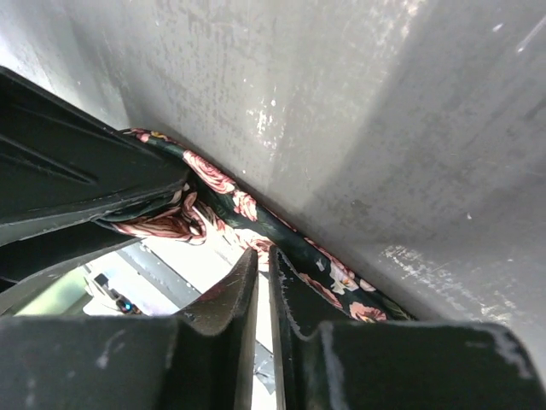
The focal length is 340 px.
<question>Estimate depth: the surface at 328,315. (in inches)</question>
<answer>Maybe 3.0 in.</answer>
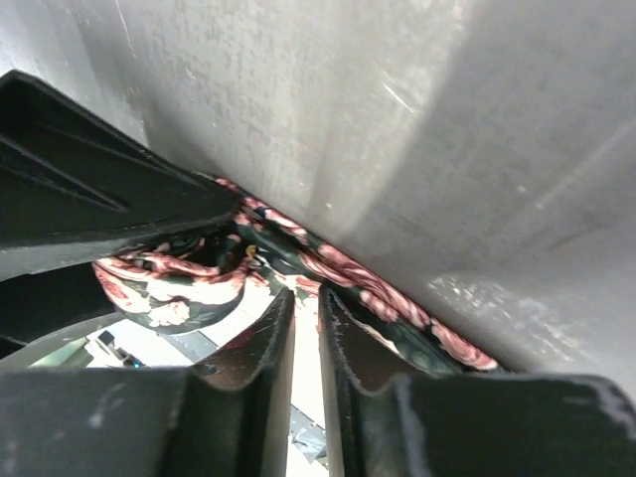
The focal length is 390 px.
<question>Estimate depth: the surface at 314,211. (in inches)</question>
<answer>Maybe 4.8 in.</answer>
